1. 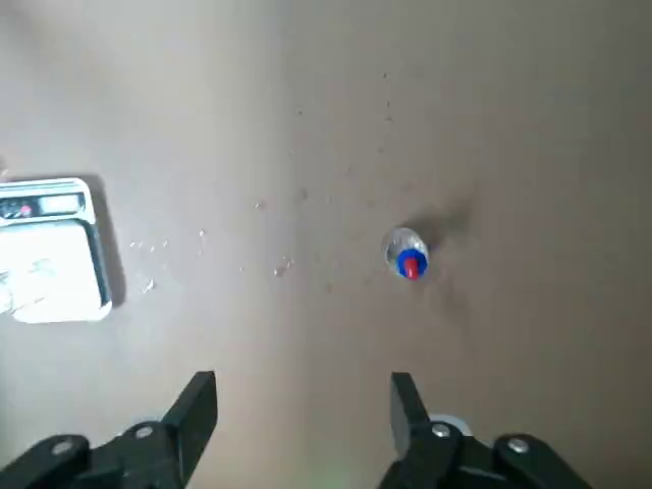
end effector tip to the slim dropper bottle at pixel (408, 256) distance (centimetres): 32
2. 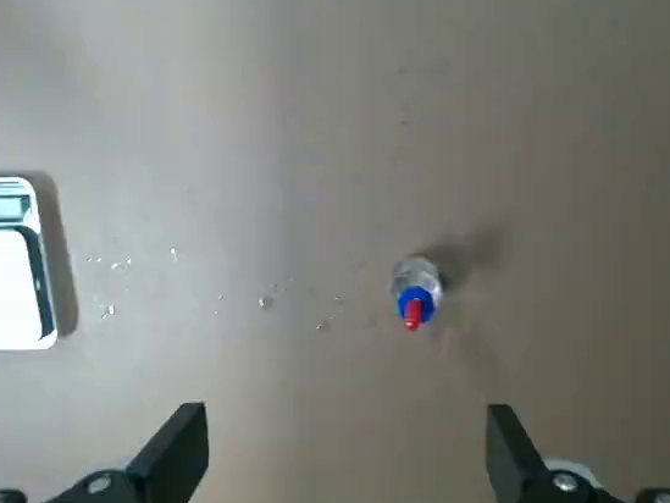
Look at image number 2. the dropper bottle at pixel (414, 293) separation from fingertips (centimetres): 29
